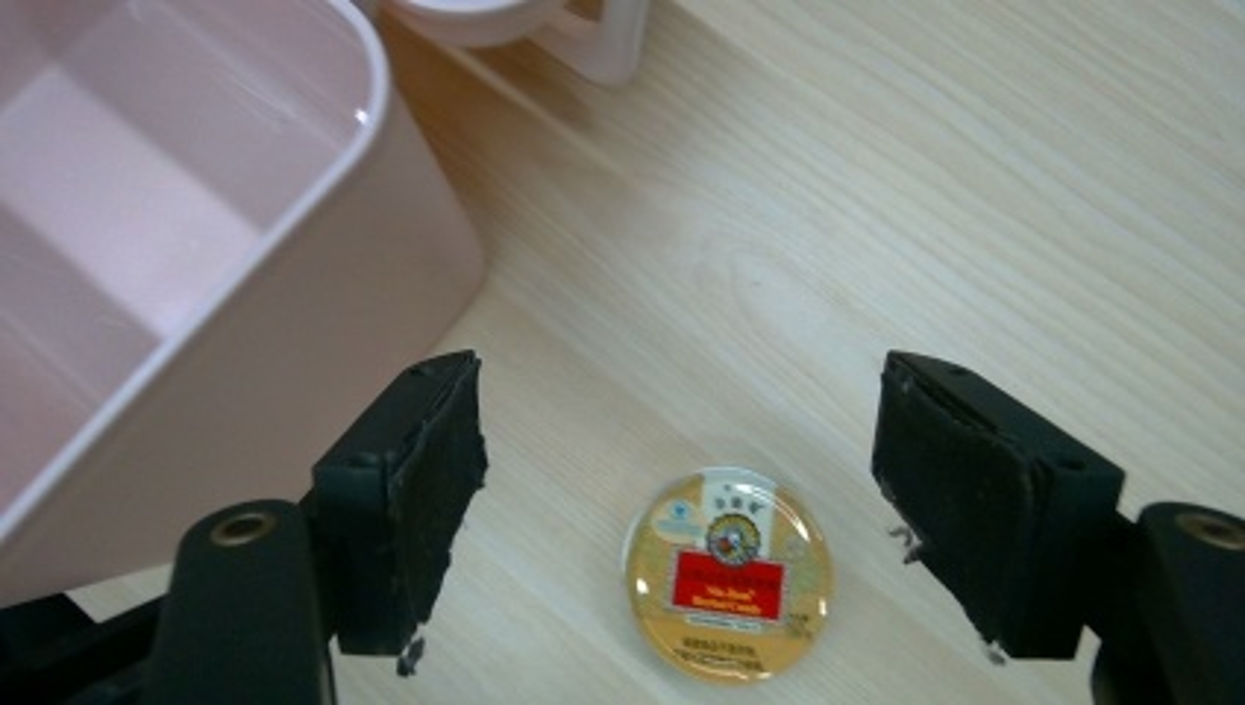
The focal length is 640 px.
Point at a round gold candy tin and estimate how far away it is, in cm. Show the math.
Position in the image: (729, 556)
Edge pixels: (657, 497), (797, 656)
Span in the image = √((797 - 657)² + (656 - 497)²) = 212 px
Physical span ≈ 6.8 cm
Distance from the camera = focal length × physical span / span in the image = 640 × 6.8 / 212 = 20.5 cm
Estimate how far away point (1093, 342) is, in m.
0.251
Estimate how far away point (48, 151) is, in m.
0.262
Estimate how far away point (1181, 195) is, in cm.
26.1
